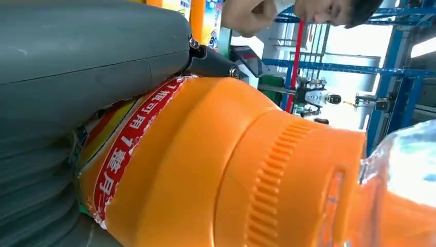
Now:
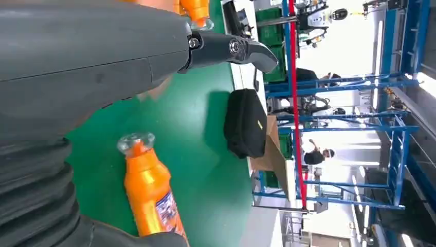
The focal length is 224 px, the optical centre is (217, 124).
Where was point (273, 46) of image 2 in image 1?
hidden
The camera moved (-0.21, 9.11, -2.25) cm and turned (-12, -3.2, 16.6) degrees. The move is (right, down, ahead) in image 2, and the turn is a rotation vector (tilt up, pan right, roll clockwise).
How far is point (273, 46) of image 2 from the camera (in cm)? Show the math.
Match in image 1: hidden, so can't triangulate
Estimated depth ≈ 231.1 cm
